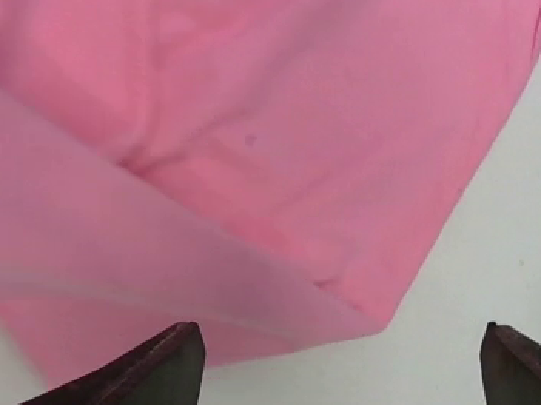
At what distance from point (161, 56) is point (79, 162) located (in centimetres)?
6.8

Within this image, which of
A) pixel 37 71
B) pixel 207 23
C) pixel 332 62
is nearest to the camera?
pixel 37 71

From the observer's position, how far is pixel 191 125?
1.057 ft

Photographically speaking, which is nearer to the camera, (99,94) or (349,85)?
(99,94)

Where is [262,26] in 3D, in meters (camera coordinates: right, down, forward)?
(-0.003, -0.093, 0.335)

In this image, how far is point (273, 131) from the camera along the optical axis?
13.41 inches

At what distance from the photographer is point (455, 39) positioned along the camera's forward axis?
1.274 feet

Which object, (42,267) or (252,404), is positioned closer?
(42,267)

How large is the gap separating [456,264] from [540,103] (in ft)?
0.436

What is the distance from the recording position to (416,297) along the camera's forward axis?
38.9 cm

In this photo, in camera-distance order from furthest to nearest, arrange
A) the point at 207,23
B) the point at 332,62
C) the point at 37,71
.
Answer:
the point at 332,62
the point at 207,23
the point at 37,71

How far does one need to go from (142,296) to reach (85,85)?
0.106 meters

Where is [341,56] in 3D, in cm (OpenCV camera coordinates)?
(4.2, -8.4, 35.5)

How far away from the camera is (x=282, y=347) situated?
35.2 centimetres

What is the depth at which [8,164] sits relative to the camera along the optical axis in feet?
0.945

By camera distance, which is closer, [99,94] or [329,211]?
[99,94]

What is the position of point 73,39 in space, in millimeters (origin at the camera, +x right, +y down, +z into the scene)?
(-90, -75, 298)

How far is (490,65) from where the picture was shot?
40.1cm

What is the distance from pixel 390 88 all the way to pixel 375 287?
0.402 ft

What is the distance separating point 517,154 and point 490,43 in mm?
79

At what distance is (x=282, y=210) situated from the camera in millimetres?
346

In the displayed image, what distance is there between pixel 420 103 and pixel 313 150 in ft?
0.266

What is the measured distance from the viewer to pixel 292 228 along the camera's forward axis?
349 millimetres
